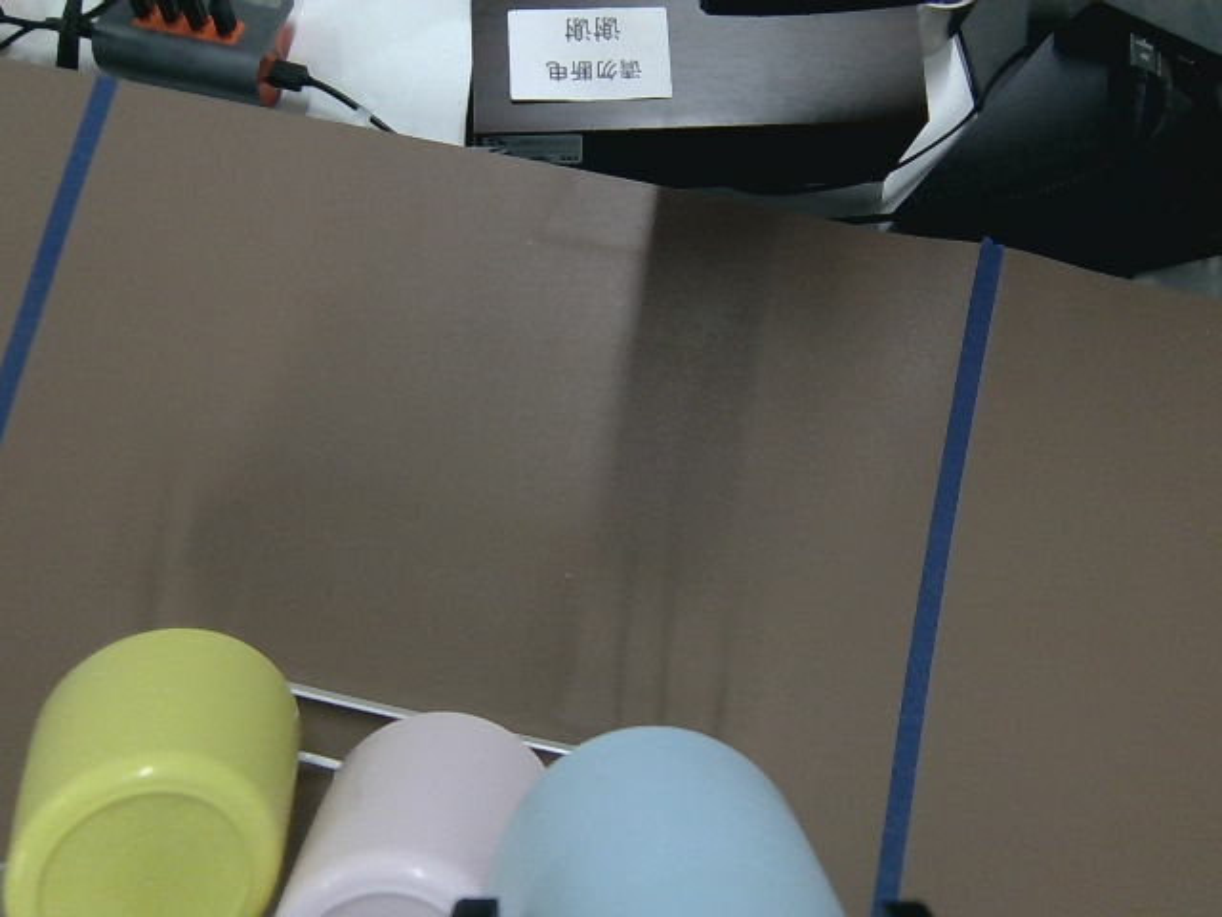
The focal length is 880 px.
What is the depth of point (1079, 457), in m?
0.382
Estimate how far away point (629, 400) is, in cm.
38.0
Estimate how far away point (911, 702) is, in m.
0.364
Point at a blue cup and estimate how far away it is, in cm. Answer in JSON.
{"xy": [655, 822], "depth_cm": 14.7}
